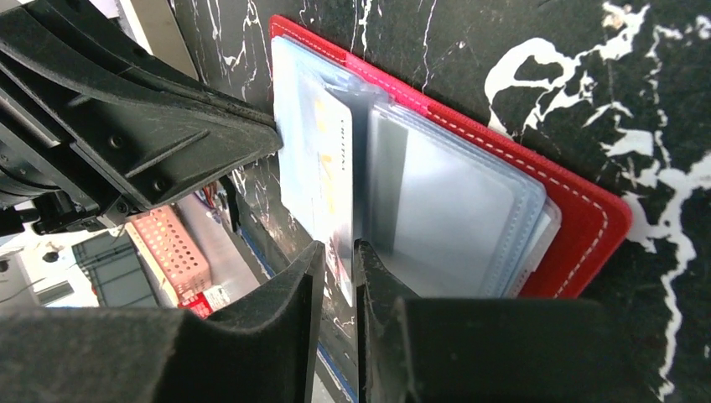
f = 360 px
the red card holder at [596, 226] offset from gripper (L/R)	6.2 cm to the right.
